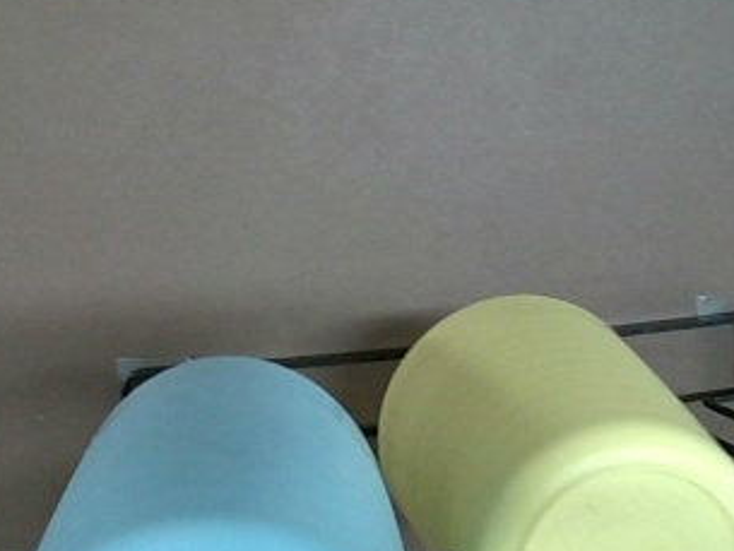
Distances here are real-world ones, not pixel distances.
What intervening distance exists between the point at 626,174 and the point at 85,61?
0.20 metres

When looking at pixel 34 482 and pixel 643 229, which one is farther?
pixel 643 229

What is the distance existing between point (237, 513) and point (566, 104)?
0.26 m

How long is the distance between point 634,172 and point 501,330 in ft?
0.45

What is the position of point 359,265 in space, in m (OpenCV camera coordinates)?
(-0.003, -0.004, 0.337)

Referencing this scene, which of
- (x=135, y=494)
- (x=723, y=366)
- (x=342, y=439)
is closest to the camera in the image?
(x=135, y=494)

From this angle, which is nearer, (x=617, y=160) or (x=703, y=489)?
(x=703, y=489)

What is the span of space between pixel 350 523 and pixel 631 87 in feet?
0.84

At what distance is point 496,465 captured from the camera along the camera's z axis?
0.638 feet

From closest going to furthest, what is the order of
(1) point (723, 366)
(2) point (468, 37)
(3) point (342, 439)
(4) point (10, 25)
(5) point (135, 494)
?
(5) point (135, 494)
(3) point (342, 439)
(4) point (10, 25)
(2) point (468, 37)
(1) point (723, 366)

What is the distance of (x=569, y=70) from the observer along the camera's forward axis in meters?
0.34

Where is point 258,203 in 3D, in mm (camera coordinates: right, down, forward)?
(-39, -26, 330)

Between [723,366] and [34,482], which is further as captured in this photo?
[723,366]

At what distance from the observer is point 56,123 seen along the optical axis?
0.32 metres

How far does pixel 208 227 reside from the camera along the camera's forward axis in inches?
12.92

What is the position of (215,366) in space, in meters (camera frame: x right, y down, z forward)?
(-0.031, 0.018, 0.187)

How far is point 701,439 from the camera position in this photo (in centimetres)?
19.1

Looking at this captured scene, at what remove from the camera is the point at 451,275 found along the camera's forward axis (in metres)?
0.34

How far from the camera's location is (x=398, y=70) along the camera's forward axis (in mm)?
332

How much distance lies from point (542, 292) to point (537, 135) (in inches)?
2.24

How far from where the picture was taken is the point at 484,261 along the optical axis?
0.34m

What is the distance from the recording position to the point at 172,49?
320 mm

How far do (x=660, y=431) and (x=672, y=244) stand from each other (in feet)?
0.59
